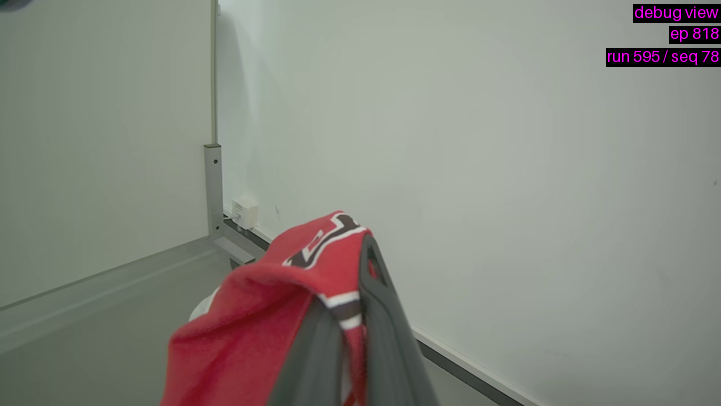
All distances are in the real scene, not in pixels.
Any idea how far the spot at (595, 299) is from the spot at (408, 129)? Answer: Approximately 488 millimetres
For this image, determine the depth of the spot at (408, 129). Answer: Approximately 599 millimetres
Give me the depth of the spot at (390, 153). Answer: Approximately 639 millimetres
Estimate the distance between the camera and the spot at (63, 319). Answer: Approximately 625 millimetres
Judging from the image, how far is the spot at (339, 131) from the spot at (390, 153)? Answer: Approximately 152 millimetres
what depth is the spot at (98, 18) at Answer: Approximately 496 millimetres
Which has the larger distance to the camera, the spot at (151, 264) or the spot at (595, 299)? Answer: The spot at (151, 264)
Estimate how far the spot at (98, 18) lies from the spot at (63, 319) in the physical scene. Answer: Approximately 677 millimetres
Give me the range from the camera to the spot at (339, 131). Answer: Approximately 699 millimetres
